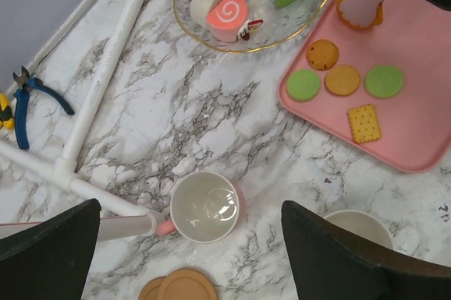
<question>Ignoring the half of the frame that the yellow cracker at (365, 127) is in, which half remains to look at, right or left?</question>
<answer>left</answer>
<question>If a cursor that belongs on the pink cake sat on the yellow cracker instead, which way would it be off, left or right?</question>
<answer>right</answer>
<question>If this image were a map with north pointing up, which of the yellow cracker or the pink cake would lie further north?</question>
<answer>the pink cake</answer>
